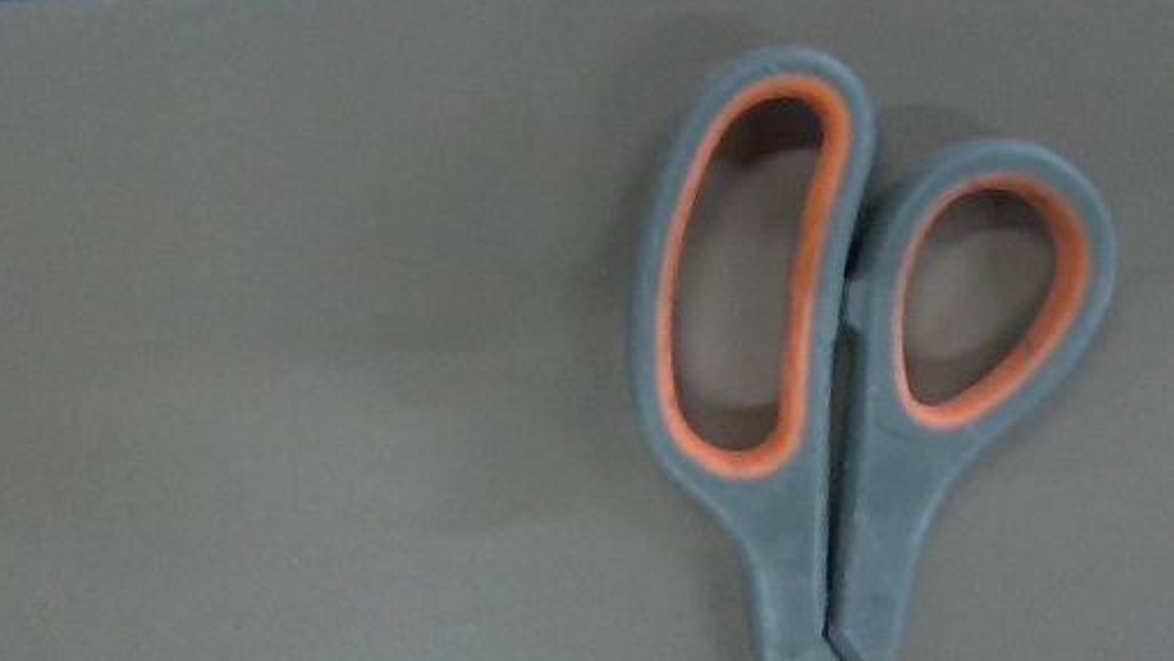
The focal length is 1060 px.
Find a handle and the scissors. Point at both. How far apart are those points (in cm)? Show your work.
Handle: at (765, 490), depth ≈ 17.3 cm
Scissors: at (829, 579), depth ≈ 18.0 cm
Difference in the image plane ≈ 2.0 cm
Depth difference = 18.0 - 17.3 = 0.7 cm
Distance = √(difference in the image plane² + depth difference²) = √(2.0² + 0.7²) = 2.1 cm
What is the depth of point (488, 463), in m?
0.18
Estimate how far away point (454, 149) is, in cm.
17.3
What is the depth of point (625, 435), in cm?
18.1
